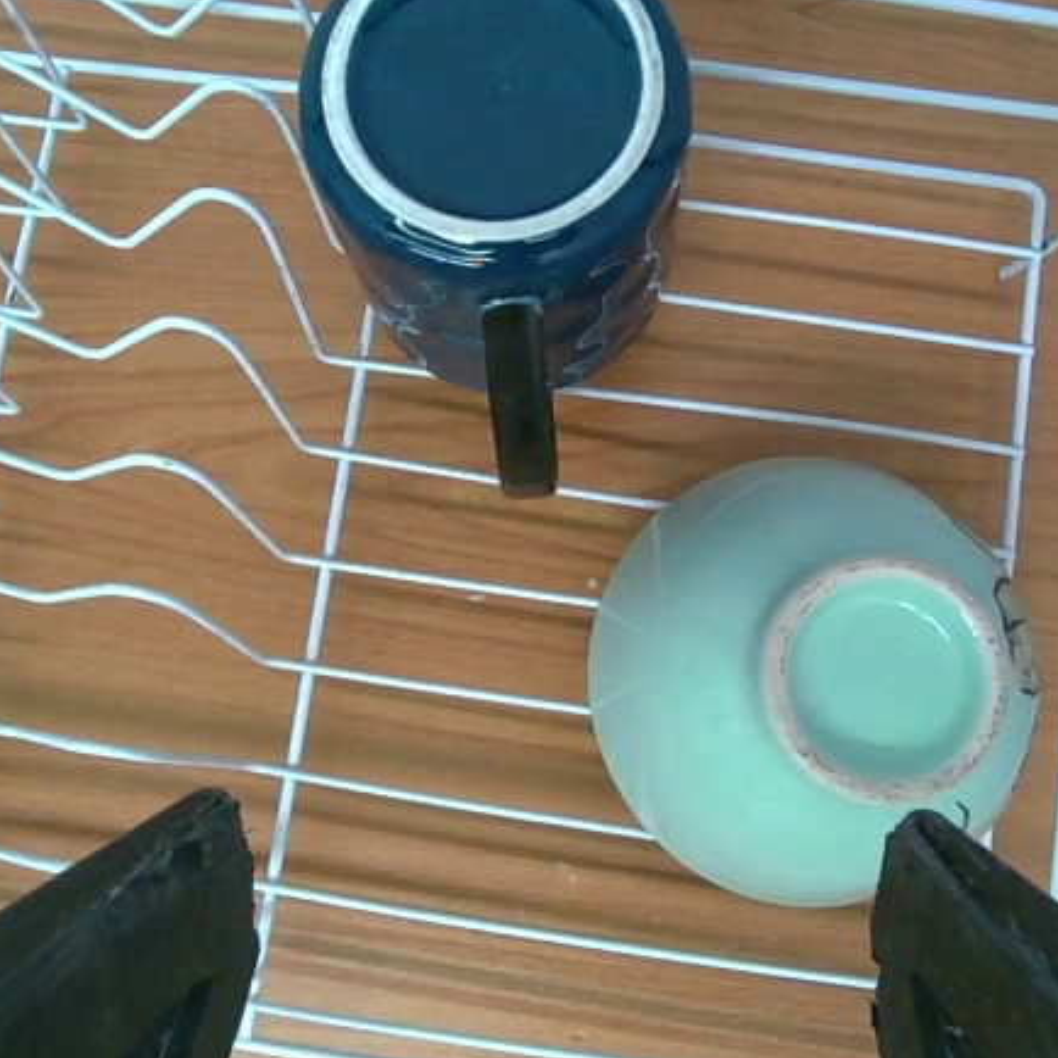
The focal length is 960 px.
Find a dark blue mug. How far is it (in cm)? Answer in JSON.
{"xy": [496, 93], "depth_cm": 19.6}
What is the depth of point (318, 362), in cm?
30.1
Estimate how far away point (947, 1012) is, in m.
0.08
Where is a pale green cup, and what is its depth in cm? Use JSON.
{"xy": [815, 671], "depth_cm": 20.6}
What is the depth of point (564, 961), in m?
0.28
